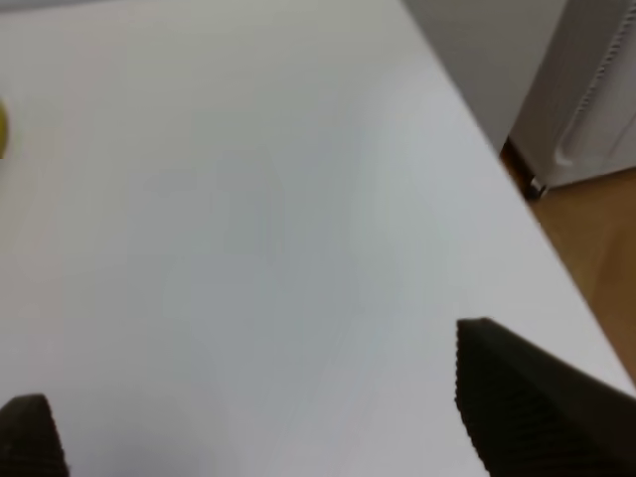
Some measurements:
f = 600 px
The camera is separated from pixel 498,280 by 0.354 metres.
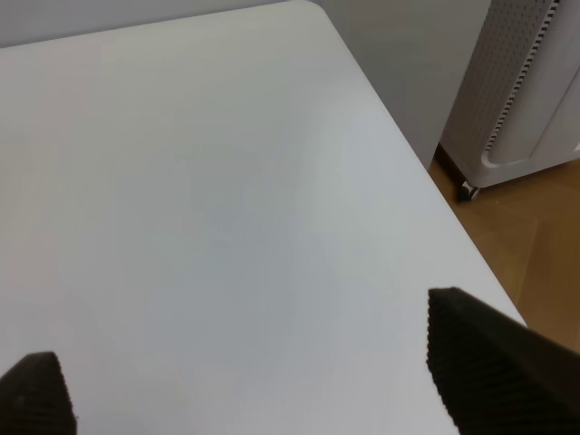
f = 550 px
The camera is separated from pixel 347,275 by 0.362 metres.
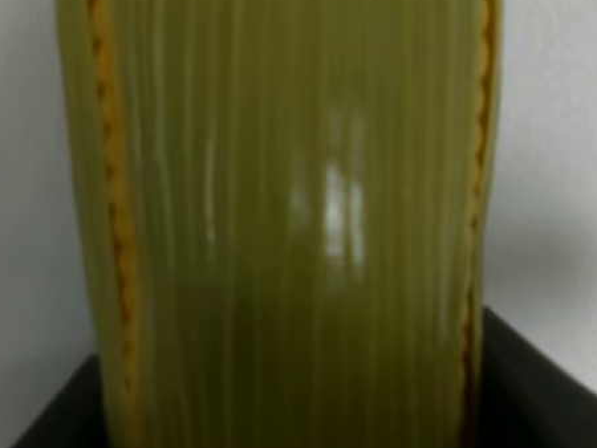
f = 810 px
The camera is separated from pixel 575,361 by 0.133 metres.
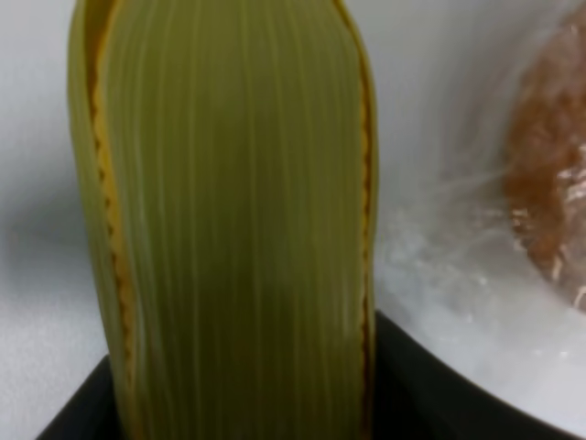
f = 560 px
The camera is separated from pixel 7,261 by 0.127 metres.
